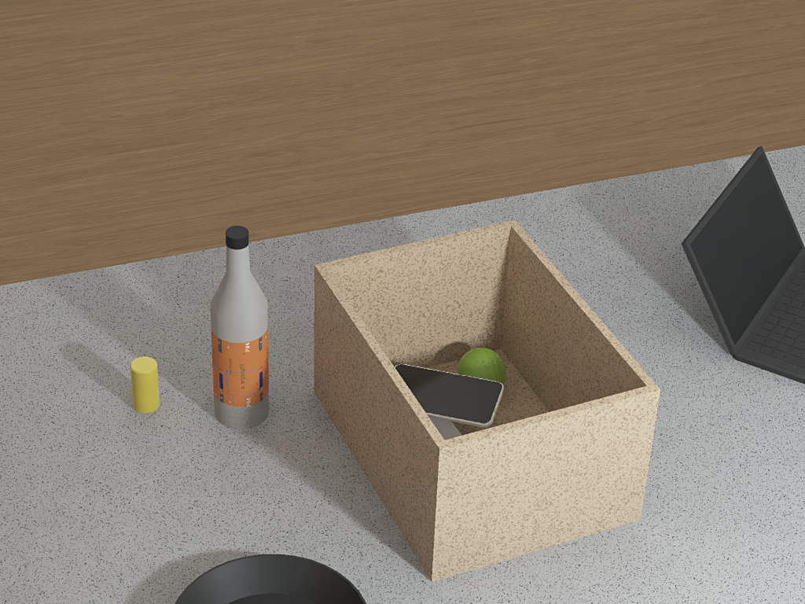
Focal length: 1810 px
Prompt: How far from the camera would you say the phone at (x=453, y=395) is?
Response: 2.47 m

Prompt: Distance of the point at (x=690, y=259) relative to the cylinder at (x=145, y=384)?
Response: 0.79 m

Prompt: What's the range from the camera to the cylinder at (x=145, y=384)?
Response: 2.47 m

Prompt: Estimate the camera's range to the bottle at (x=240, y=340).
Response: 2.39 m

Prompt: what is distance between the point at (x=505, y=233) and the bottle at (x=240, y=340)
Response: 0.41 m

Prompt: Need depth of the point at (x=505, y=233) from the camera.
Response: 2.52 m

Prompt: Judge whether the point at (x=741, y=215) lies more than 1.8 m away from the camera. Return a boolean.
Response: True

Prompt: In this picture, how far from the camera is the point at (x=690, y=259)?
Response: 2.59 m

